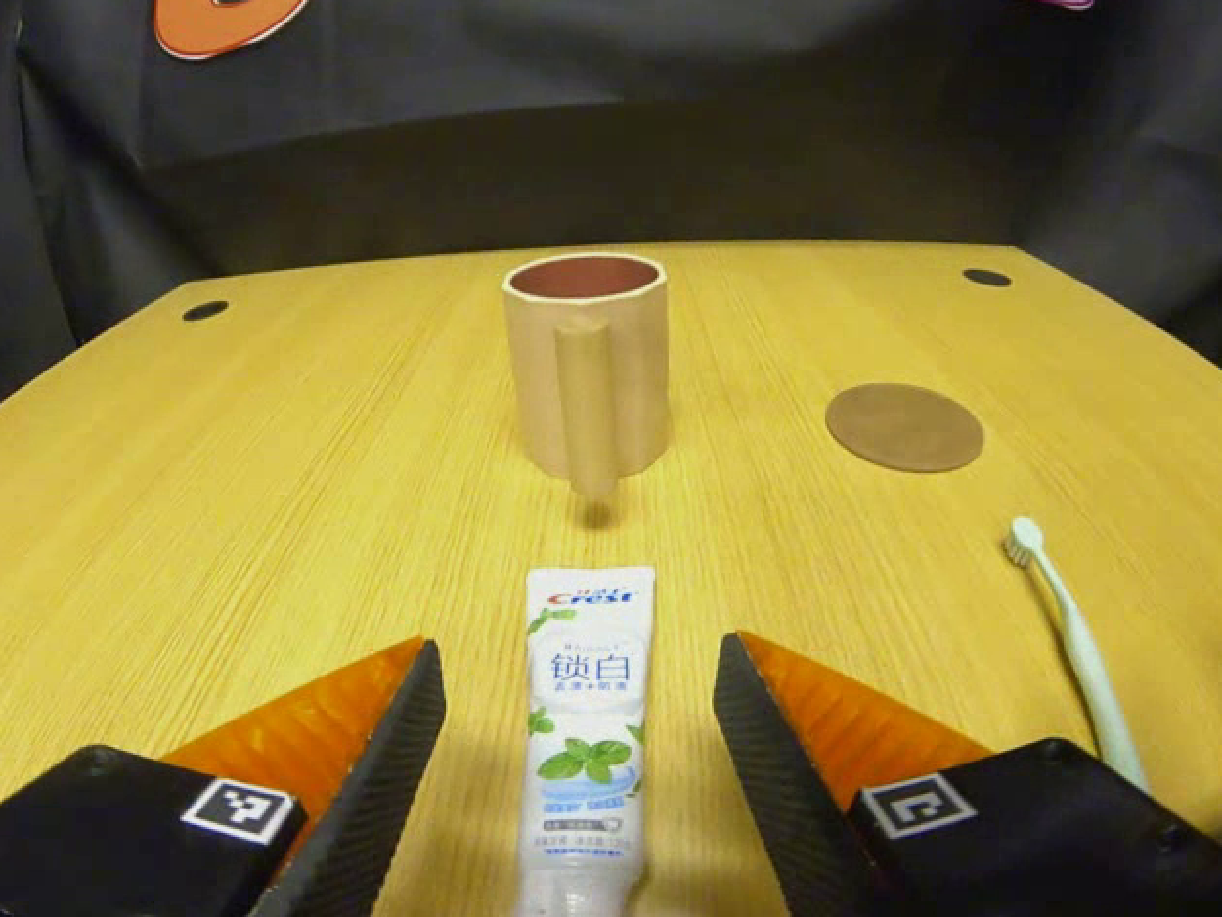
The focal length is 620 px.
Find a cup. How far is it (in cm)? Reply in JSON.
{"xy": [587, 309], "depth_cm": 23.0}
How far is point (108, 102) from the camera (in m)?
0.496
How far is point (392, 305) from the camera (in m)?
0.486
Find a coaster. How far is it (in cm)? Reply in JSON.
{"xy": [900, 427], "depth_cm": 29.0}
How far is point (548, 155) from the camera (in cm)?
53.3
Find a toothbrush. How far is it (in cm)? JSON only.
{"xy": [1023, 544], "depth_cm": 19.3}
